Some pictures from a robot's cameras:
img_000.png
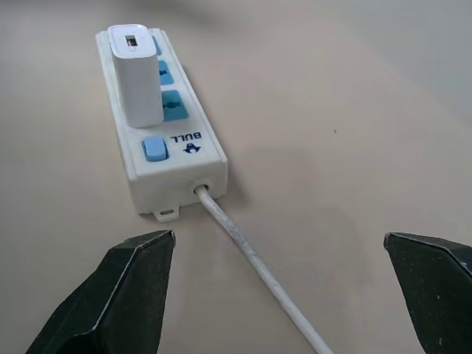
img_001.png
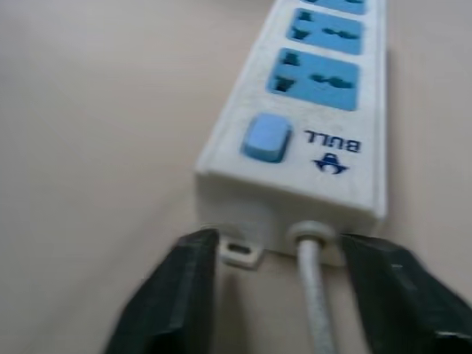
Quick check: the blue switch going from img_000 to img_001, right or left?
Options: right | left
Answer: right
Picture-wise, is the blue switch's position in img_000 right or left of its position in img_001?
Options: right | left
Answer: left
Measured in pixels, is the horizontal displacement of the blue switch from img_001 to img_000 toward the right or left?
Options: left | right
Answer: left
